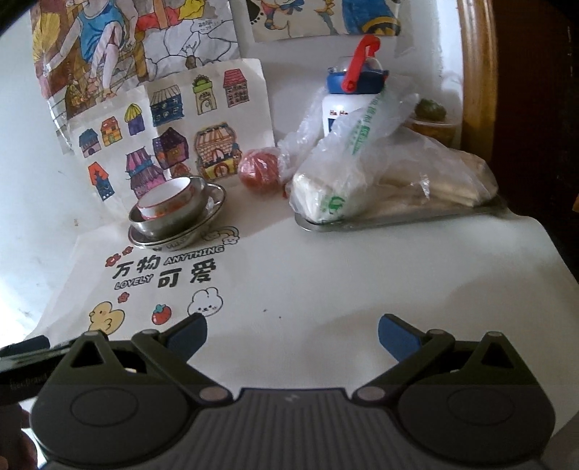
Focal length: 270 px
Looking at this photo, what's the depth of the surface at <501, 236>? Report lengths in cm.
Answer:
25.4 cm
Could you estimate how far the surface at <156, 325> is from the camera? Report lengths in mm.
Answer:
251 mm
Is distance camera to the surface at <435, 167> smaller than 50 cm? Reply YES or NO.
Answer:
YES
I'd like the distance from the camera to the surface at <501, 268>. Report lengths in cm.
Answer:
22.7 cm
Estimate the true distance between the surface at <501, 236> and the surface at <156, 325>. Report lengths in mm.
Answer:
410 mm
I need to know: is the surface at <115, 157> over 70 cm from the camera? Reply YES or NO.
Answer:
NO
